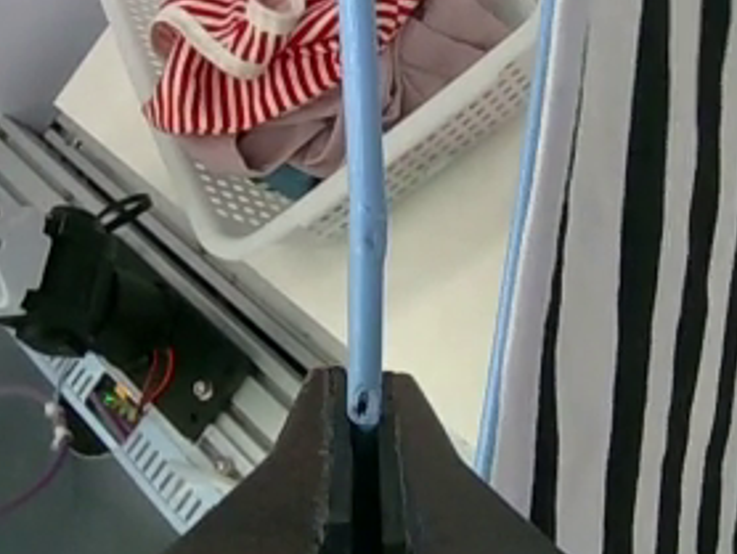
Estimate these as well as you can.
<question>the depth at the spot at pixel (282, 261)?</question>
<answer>72.8 cm</answer>
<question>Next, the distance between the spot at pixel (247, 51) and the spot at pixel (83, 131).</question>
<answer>35.1 cm</answer>
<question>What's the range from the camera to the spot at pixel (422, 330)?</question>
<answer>65.3 cm</answer>
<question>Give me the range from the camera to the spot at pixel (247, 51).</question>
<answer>60.7 cm</answer>
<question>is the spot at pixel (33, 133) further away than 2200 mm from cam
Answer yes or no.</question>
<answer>No</answer>
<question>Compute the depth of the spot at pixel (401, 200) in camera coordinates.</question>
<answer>68.6 cm</answer>
